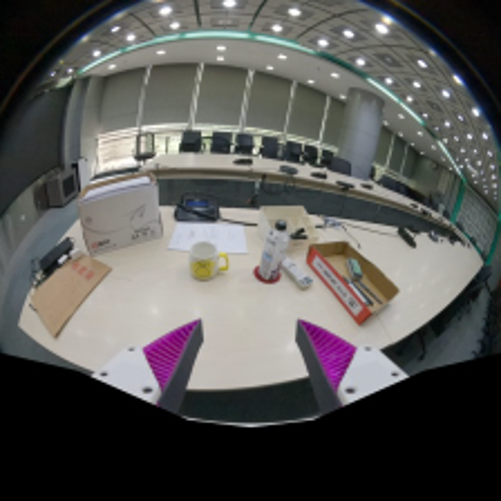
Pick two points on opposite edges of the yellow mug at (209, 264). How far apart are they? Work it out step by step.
Real span ~ 10.9 cm
Opposite edges: (209, 242), (209, 278)
Apparent span = 278 - 242 = 36 px
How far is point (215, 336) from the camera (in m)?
0.43
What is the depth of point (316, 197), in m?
2.35
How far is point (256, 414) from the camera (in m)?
0.92
